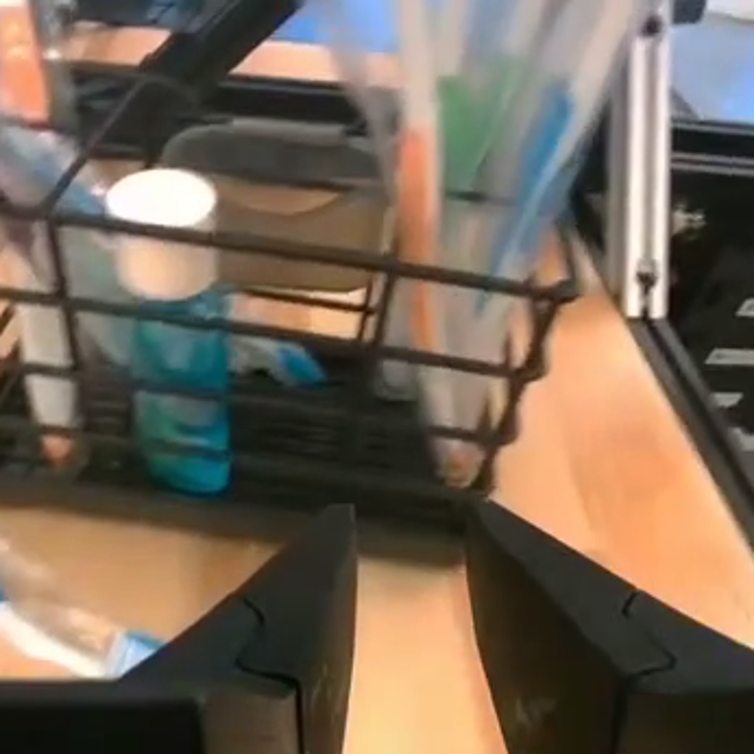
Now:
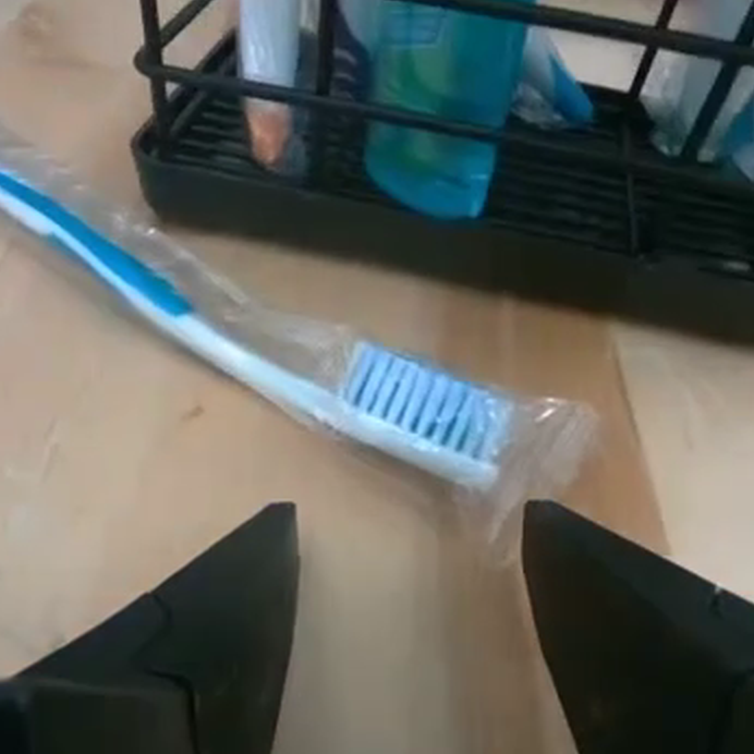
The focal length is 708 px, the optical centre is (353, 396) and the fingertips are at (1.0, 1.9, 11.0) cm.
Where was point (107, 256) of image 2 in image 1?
out of view
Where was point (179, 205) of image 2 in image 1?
out of view
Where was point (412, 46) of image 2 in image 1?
[155, 397]
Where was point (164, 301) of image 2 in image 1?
out of view
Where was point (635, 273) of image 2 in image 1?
[345, 518]
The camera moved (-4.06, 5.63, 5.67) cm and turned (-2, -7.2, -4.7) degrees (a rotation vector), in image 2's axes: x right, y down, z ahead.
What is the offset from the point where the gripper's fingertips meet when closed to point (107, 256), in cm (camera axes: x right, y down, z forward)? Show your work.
Same point in image 1: out of view, so can't triangulate
Estimated depth: about 14.4 cm
Right of the camera = (x - centre x) * depth / focal length = (107 - 353) * 14.4 / 708 = -5.0 cm
Down from the camera = (y - centre y) * depth / focal length = (256 - 396) * 14.4 / 708 = -2.8 cm
From the fingertips = (right, down, depth) - fingertips = (-5.0, -2.8, 14.4) - (1.0, 1.9, 11.0) = (-6.0, -4.7, 3.4) cm
Between the fingers? no
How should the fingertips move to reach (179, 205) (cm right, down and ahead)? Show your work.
Same point in image 1: out of view, so can't triangulate
Estimated depth: about 16.3 cm
Right of the camera = (x - centre x) * depth / focal length = (179 - 353) * 16.3 / 708 = -4.0 cm
Down from the camera = (y - centre y) * depth / focal length = (205 - 396) * 16.3 / 708 = -4.4 cm
From the fingertips = (right, down, depth) - fingertips = (-4.0, -4.4, 16.3) - (1.0, 1.9, 11.0) = (-5.0, -6.3, 5.3) cm
Between the fingers? no
